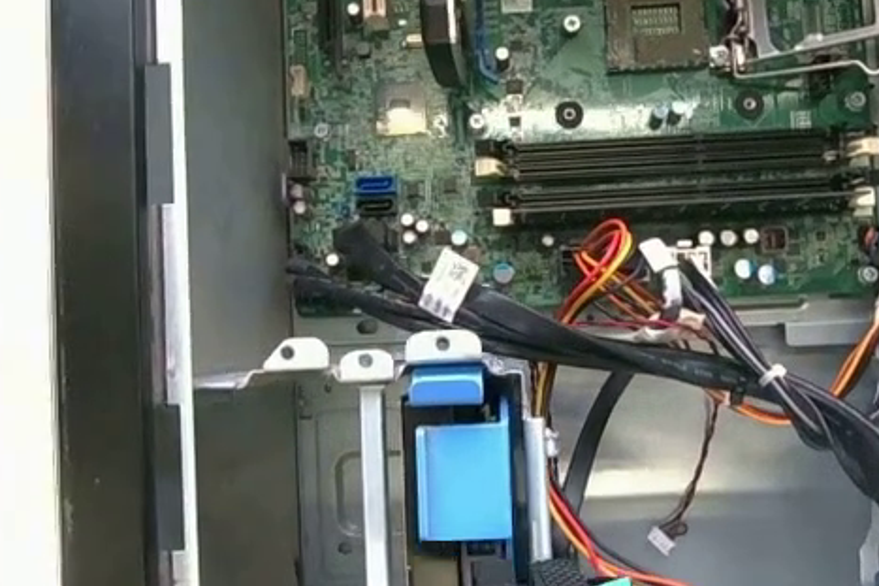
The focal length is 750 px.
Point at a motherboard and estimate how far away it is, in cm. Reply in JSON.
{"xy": [546, 44], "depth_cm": 31.7}
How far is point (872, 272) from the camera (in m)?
0.304
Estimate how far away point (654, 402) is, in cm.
32.6
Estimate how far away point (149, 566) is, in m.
0.159
